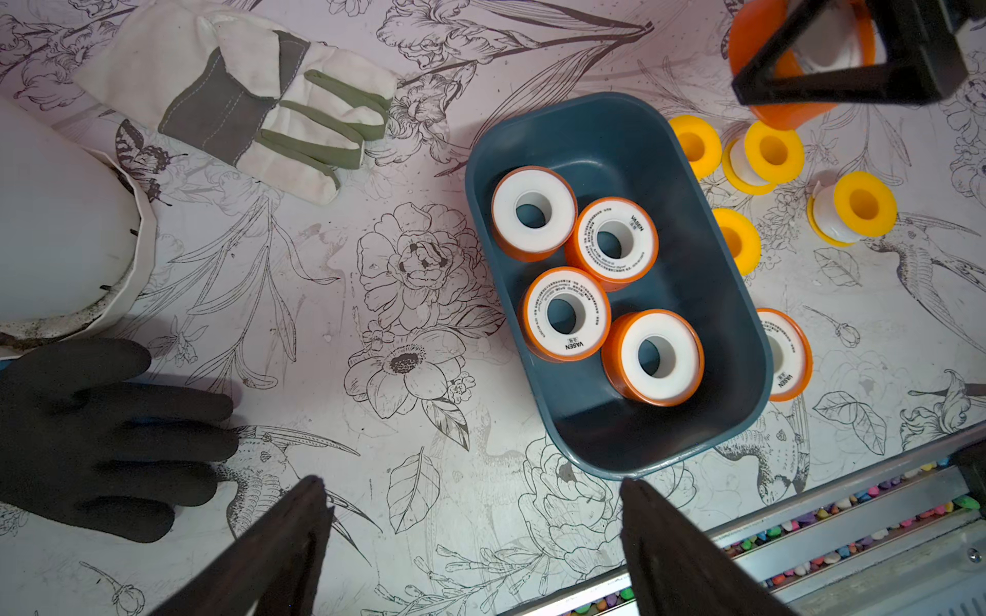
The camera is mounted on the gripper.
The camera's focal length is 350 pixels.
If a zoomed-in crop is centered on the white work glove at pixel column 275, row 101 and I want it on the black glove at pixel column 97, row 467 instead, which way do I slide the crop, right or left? Left
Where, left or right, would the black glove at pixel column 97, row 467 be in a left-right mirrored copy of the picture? Right
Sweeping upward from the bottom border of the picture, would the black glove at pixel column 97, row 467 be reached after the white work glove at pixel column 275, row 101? No
